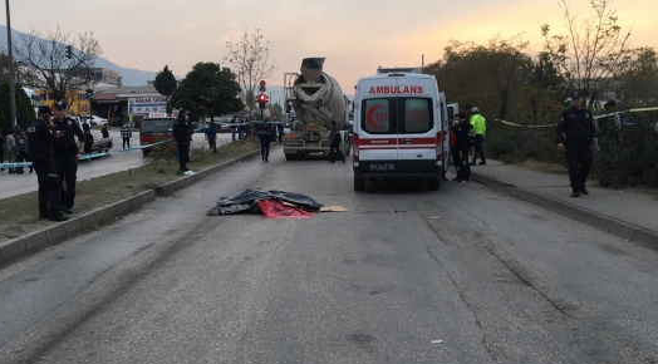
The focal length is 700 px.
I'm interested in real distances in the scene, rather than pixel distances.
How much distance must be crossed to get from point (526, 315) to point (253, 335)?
7.74 ft

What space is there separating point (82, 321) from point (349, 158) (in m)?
27.2

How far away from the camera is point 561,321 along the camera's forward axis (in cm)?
591

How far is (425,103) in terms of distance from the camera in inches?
642

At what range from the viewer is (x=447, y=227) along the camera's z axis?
36.2ft

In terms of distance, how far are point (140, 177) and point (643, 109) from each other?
40.6 feet

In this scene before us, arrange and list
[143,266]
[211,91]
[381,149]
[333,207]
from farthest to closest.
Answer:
[211,91] > [381,149] > [333,207] > [143,266]

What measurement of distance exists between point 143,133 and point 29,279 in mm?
29094

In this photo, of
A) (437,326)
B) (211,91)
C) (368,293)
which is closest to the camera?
(437,326)

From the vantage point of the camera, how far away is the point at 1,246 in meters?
8.76

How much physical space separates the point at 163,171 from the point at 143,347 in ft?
52.8

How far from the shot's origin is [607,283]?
23.9 ft

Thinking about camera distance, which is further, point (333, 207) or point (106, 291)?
point (333, 207)

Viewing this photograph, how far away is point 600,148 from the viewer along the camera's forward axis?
1530 centimetres

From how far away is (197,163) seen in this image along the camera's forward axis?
25629mm

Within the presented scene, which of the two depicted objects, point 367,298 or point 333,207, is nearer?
point 367,298

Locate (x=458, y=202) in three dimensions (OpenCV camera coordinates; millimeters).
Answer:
(2629, 418, 14364)

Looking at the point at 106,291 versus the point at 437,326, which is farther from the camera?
the point at 106,291

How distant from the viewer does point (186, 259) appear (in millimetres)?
8706

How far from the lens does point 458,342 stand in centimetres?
536

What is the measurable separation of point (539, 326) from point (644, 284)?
2.11 metres

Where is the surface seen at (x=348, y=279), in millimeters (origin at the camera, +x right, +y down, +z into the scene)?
(203, 1022, 7409)

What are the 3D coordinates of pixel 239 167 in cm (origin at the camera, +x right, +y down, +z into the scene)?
(-346, -56, 2693)
